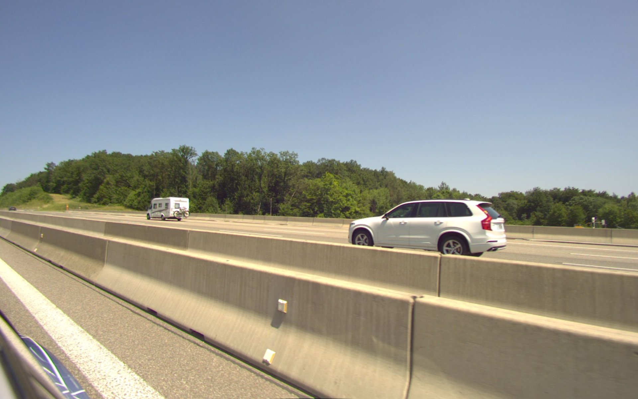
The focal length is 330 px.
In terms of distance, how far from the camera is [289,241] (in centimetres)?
1510

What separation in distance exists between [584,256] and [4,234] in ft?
67.9

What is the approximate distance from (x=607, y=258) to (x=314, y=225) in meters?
24.7

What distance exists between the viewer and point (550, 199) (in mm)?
8000

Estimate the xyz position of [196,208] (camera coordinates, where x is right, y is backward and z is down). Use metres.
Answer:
(-12.81, -36.14, 1.09)

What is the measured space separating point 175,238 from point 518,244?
8376 millimetres

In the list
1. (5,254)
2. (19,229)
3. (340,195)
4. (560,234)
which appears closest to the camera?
(560,234)

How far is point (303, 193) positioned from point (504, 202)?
6913cm

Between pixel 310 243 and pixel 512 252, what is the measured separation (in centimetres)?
773

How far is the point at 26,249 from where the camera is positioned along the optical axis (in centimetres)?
1030

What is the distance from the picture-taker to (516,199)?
8.40 meters

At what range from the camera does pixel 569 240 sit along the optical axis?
25.2 feet

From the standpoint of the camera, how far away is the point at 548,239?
7.76 meters

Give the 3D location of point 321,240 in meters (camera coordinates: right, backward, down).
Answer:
(0.37, -15.67, 1.95)

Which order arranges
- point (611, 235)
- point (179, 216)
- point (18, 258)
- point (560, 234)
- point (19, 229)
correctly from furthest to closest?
point (179, 216)
point (19, 229)
point (18, 258)
point (560, 234)
point (611, 235)

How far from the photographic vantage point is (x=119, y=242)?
410 inches

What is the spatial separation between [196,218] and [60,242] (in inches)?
1115

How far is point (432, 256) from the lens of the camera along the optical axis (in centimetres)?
1025

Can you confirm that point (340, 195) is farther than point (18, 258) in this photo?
Yes

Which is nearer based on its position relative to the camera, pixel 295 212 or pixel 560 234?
pixel 560 234

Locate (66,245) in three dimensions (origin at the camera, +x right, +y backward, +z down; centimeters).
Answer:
(-591, -790, 109)

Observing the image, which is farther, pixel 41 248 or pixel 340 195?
pixel 340 195

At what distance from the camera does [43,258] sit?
869cm
